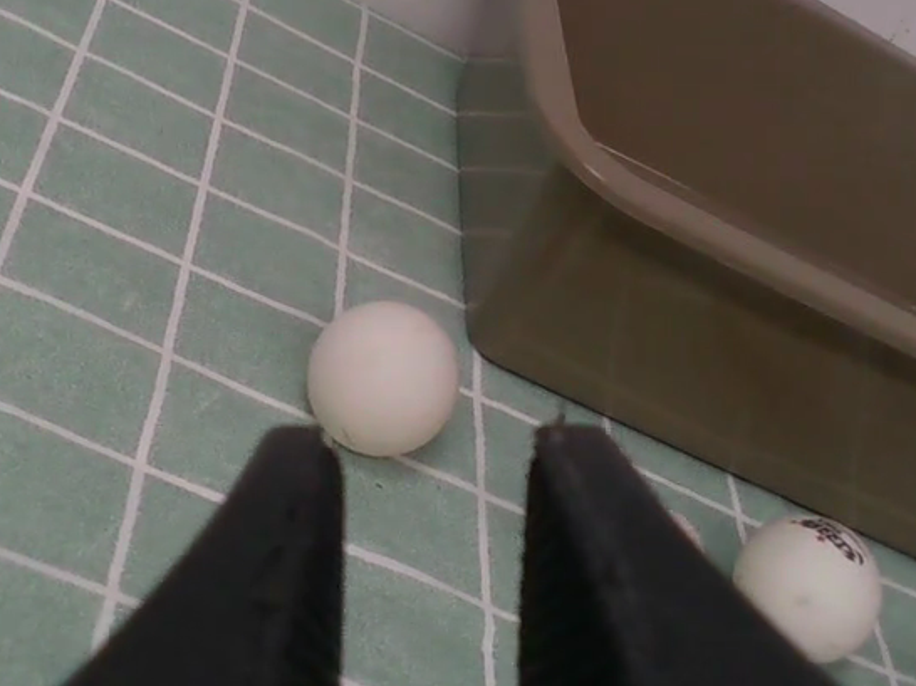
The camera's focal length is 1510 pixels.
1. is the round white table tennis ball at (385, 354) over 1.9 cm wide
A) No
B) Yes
B
